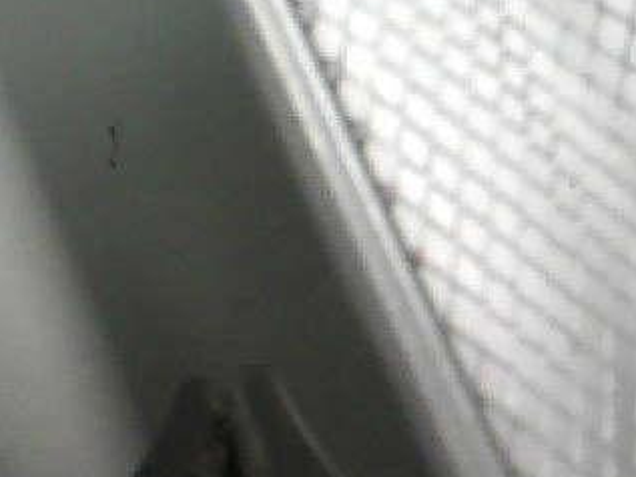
### How far into the scene is pixel (456, 453), counting from the camera?
around 19.4 centimetres

### Find out if pixel (81, 161) is farther than 50 centimetres from the camera
yes

### Would you say pixel (568, 353) is behind pixel (119, 463), depth-wise, from the camera's view?
no

